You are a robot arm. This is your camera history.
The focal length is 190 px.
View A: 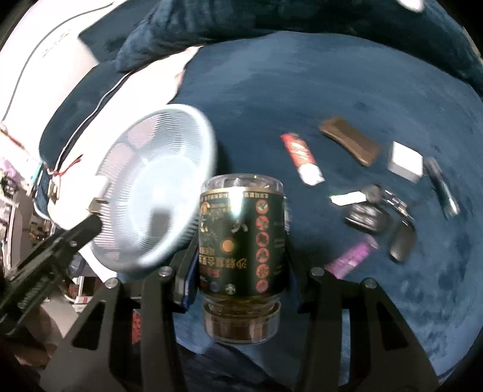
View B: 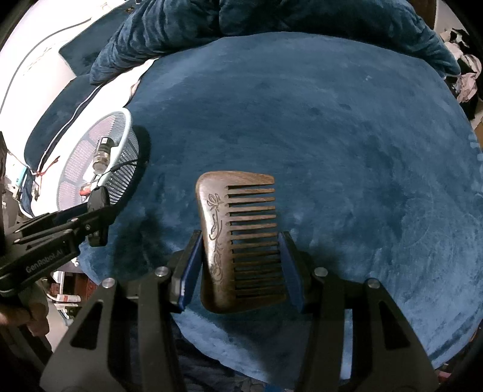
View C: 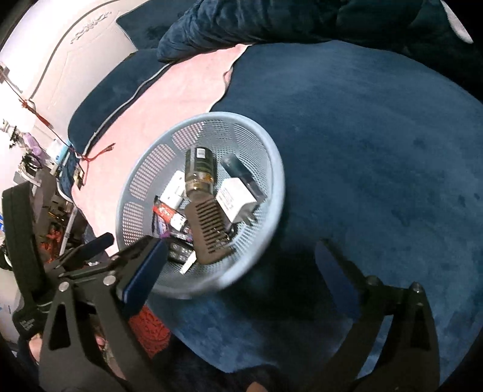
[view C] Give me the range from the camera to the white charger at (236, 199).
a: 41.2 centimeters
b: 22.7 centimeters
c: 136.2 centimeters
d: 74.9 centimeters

b

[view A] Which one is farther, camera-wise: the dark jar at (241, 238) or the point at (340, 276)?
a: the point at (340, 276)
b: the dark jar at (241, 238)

a

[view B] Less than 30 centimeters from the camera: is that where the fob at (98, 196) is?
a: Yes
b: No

a

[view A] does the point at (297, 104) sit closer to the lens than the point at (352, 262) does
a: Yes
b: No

b

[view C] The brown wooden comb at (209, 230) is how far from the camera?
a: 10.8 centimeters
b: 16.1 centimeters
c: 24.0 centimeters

c

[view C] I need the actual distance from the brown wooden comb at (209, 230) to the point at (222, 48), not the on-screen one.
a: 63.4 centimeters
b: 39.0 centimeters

a

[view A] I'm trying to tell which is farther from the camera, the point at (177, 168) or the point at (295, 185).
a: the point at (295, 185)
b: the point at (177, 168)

b

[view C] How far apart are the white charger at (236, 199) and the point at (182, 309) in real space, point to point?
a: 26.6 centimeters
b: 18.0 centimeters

b

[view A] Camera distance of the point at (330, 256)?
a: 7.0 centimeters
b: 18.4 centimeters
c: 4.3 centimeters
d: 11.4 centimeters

b

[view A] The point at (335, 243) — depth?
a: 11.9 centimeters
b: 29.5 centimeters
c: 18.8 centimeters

c

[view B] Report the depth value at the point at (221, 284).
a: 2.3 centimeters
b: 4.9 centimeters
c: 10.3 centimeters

c

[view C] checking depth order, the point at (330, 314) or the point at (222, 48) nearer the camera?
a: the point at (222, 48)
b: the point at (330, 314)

b

